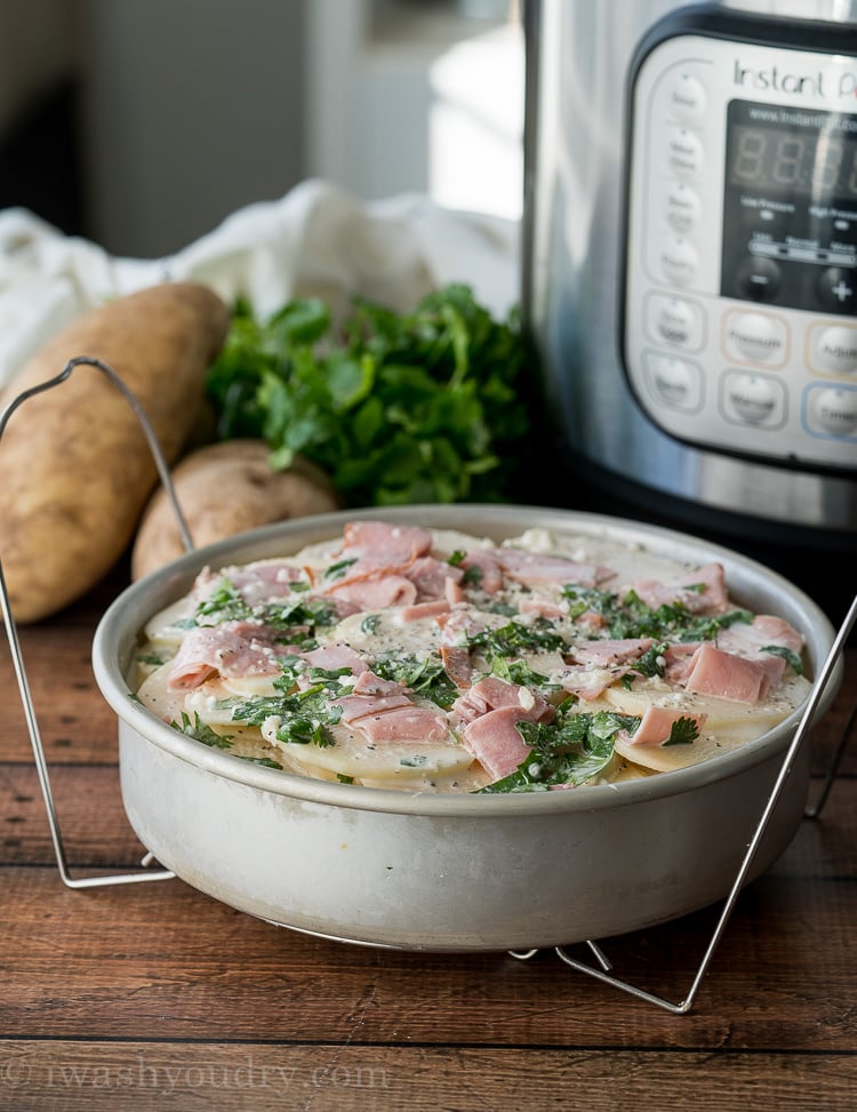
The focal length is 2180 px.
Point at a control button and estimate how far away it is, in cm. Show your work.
Position in the image: (755, 337)
Edges: (725, 329), (785, 345)
Span in the image = sqrt((785 - 725)**2 + (345 - 329)**2) = 62 px
Real span ~ 2.1 cm
Distance = focal length * real span / span in the image = 2180 * 2.1 / 62 = 73.8 cm
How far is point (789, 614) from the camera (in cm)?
67.1
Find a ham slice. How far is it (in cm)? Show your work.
Position in the image: (389, 712)
Edges: (331, 700), (448, 734)
Span in the image = sqrt((448 - 331)**2 + (734 - 700)**2) = 122 px
Real span ~ 3.3 cm
Distance = focal length * real span / span in the image = 2180 * 3.3 / 122 = 59.0 cm
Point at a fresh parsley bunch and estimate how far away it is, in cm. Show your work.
Position in the image: (383, 394)
Edges: (209, 374), (529, 413)
Span in the image = sqrt((529 - 209)**2 + (413 - 374)**2) = 322 px
Real span ~ 12.6 cm
Distance = focal length * real span / span in the image = 2180 * 12.6 / 322 = 85.3 cm
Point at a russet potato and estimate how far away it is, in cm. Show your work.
Position in the image: (227, 500)
Edges: (136, 536), (317, 468)
Span in the image = sqrt((317 - 136)**2 + (536 - 468)**2) = 193 px
Real span ~ 7.3 cm
Distance = focal length * real span / span in the image = 2180 * 7.3 / 193 = 82.5 cm
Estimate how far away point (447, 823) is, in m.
0.557
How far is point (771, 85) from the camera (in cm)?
70.2
